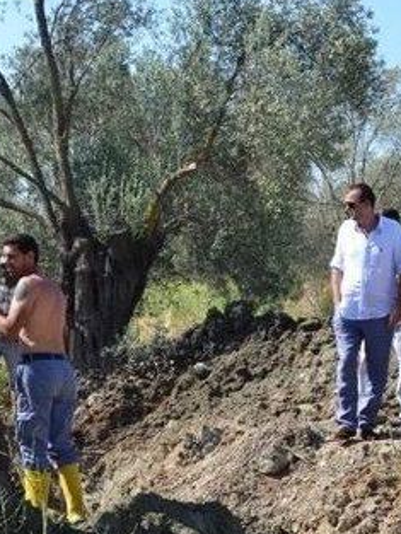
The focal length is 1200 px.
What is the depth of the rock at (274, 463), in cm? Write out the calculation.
Edge pixels: (258, 461), (294, 461)
True size ~ 25.5 cm
Size in pixels = 294 - 258 = 36 px
Depth = focal length * true size / size in pixels = 1200 * 25.5 / 36 = 850.0 cm
